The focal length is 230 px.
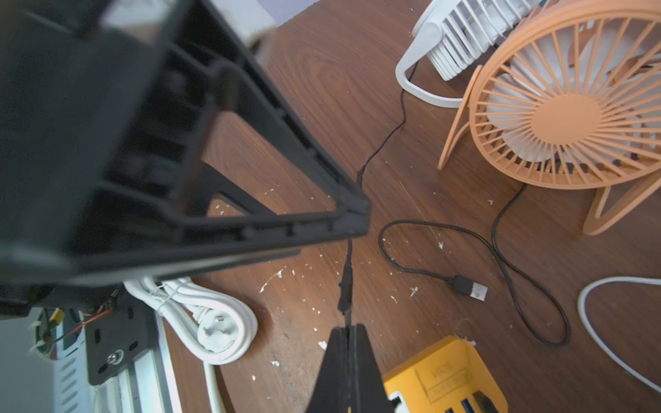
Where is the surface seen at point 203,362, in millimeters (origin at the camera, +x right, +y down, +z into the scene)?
(-134, 143, 230)

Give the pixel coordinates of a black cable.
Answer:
[346,286]

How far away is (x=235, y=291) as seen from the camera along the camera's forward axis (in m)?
0.251

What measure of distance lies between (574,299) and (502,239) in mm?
64

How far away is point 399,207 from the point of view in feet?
0.806

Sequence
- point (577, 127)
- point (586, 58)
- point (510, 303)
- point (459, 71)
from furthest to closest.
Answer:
point (459, 71)
point (510, 303)
point (577, 127)
point (586, 58)

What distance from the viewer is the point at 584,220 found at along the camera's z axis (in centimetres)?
20.7

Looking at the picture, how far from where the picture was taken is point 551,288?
19.3 centimetres

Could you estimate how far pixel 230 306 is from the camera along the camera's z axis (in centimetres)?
21.5

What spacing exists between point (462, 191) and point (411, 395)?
0.175 m

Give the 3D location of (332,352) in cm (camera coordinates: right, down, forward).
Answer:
(-0.2, 4.6, 7.9)

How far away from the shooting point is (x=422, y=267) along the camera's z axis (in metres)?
0.219

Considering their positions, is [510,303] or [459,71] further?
[459,71]

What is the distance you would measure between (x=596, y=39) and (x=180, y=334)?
0.366 metres

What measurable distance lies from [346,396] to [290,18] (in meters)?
0.530

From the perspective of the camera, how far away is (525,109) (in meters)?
0.174

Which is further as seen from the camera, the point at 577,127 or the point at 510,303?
the point at 510,303

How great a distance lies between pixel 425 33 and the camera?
0.741 ft
